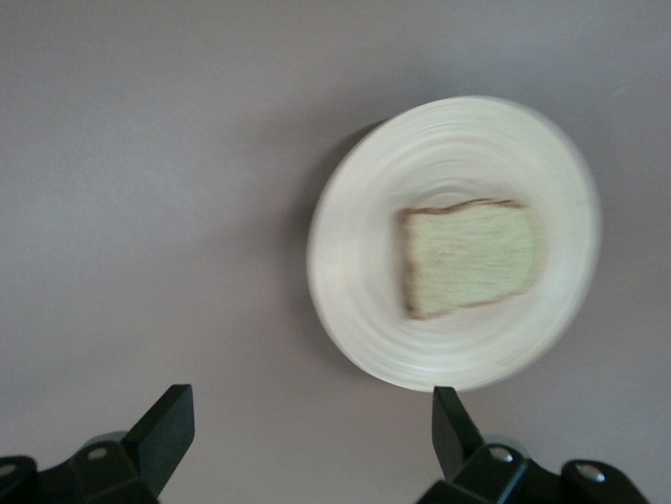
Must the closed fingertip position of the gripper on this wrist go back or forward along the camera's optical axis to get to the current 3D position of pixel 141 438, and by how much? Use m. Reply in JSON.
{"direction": "back", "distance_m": 0.049}

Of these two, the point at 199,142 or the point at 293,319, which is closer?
the point at 199,142

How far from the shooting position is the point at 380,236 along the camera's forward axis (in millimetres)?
423

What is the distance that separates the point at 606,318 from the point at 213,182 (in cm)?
51.1

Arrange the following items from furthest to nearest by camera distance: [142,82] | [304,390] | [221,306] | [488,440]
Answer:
[488,440]
[304,390]
[221,306]
[142,82]

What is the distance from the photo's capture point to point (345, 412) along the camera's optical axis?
48.3cm

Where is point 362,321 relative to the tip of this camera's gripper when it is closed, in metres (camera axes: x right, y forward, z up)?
(0.035, 0.262, -0.006)

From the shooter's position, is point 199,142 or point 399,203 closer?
point 199,142

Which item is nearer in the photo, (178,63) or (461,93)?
(178,63)

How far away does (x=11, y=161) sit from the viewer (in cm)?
35.5

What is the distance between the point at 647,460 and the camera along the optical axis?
1.960 feet

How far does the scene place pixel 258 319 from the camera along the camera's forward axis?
43.4cm

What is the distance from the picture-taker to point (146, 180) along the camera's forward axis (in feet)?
1.244

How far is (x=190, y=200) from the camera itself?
15.39 inches

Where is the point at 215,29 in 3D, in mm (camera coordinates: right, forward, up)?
(-110, 360, 202)

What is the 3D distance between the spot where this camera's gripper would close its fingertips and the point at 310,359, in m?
0.300

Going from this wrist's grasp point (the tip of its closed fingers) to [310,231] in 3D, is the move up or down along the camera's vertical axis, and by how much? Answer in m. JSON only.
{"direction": "up", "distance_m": 0.088}

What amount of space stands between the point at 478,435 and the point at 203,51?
377mm

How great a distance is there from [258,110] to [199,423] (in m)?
0.338

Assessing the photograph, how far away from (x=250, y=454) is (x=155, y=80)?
1.333 ft

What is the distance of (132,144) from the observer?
1.213 feet

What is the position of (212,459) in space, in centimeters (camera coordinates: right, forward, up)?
(-14.5, 46.2, -23.2)

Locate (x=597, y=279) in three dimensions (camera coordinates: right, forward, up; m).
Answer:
(0.326, 0.509, -0.029)

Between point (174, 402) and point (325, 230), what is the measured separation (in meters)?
0.270

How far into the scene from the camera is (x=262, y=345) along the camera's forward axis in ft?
1.451

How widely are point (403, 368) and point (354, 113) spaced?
0.271 metres

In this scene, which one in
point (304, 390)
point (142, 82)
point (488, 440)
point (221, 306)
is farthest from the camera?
point (488, 440)
